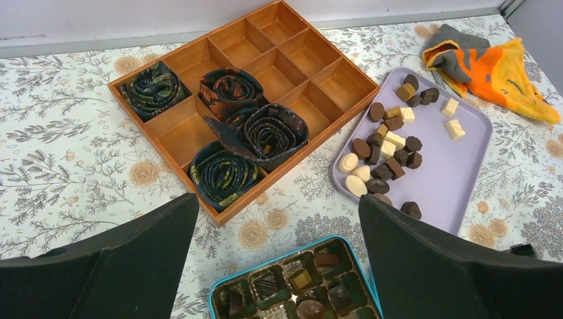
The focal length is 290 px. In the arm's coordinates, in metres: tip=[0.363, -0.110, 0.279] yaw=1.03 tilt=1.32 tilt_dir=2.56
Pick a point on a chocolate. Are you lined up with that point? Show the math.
Chocolate: pixel (360, 147)
Going straight down, the gripper lands at: (250, 260)
Error right in the picture ≈ 0.168 m
Error up in the picture ≈ 0.174 m
Picture right, in the arm's axes = (cos(yaw), sin(yaw)) = (cos(1.03), sin(1.03)) = (0.515, 0.857)
Picture up, in the arm's axes = (-sin(yaw), cos(yaw)) = (-0.857, 0.515)
Move = error right × picture right + error up × picture up = 0.168 × (0.515, 0.857) + 0.174 × (-0.857, 0.515) = (-0.063, 0.234) m
New position = tip + move = (0.363, -0.110) + (-0.063, 0.234) = (0.300, 0.124) m
Length of the move = √((-0.063)² + 0.234²) = 0.242 m
Lined up (within 0.02 m)? 0.242 ≥ 0.02, so no
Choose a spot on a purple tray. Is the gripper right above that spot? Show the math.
Purple tray: pixel (437, 185)
Going straight down, the gripper lands at: (250, 260)
Error right in the picture ≈ 0.306 m
Error up in the picture ≈ 0.123 m
Picture right, in the arm's axes = (cos(yaw), sin(yaw)) = (cos(1.03), sin(1.03)) = (0.515, 0.857)
Picture up, in the arm's axes = (-sin(yaw), cos(yaw)) = (-0.857, 0.515)
Move = error right × picture right + error up × picture up = 0.306 × (0.515, 0.857) + 0.123 × (-0.857, 0.515) = (0.052, 0.326) m
New position = tip + move = (0.363, -0.110) + (0.052, 0.326) = (0.415, 0.216) m
Length of the move = √(0.052² + 0.326²) = 0.330 m
Lined up (within 0.02 m)? 0.330 ≥ 0.02, so no
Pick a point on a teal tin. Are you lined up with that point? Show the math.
Teal tin: pixel (270, 300)
Going straight down, the gripper lands at: (250, 260)
Error right in the picture ≈ 0.025 m
Error up in the picture ≈ -0.049 m
Picture right, in the arm's axes = (cos(yaw), sin(yaw)) = (cos(1.03), sin(1.03)) = (0.515, 0.857)
Picture up, in the arm's axes = (-sin(yaw), cos(yaw)) = (-0.857, 0.515)
Move = error right × picture right + error up × picture up = 0.025 × (0.515, 0.857) + (-0.049) × (-0.857, 0.515) = (0.055, -0.004) m
New position = tip + move = (0.363, -0.110) + (0.055, -0.004) = (0.418, -0.114) m
Length of the move = √(0.055² + (-0.004)²) = 0.055 m
Lined up (within 0.02 m)? 0.055 ≥ 0.02, so no
